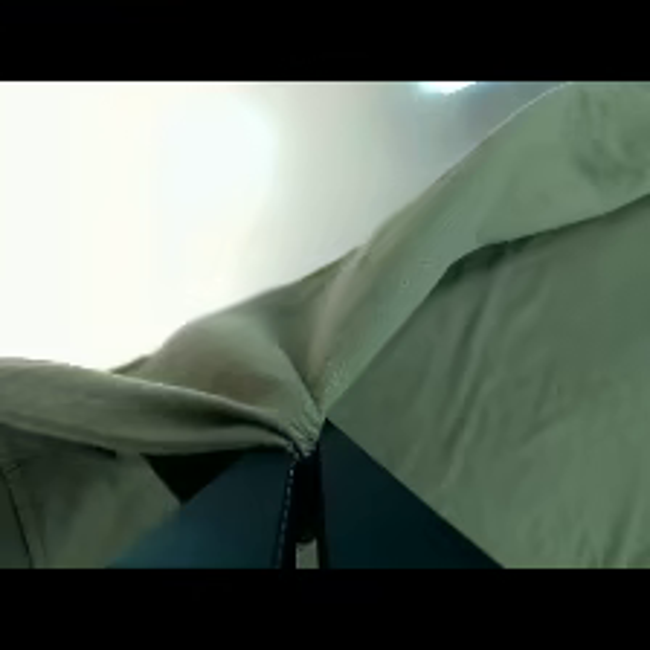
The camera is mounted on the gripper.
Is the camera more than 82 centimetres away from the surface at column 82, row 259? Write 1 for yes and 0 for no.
0

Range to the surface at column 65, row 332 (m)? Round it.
around 0.34 metres

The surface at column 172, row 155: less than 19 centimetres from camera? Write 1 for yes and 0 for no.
0

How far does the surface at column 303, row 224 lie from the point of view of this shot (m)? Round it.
around 0.41 metres

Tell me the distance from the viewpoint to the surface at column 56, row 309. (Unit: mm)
around 338 millimetres

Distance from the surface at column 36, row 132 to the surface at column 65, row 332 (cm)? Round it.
around 10 centimetres

